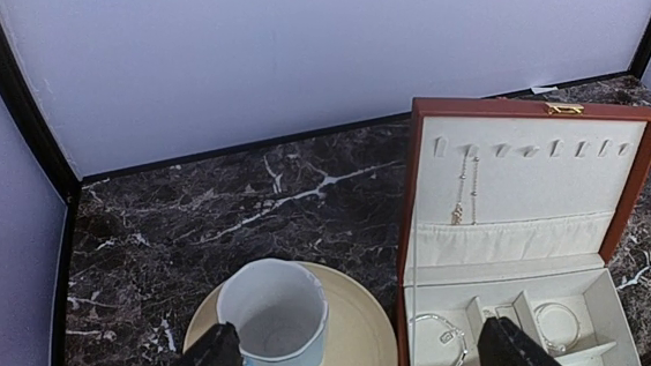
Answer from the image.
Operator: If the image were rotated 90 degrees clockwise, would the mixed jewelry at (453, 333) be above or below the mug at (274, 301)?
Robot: Below.
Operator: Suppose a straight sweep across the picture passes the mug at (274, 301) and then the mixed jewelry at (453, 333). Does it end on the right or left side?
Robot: Right.
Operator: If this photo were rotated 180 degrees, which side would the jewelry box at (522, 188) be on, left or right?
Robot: Left.
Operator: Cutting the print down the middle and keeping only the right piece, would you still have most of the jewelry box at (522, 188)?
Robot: Yes.
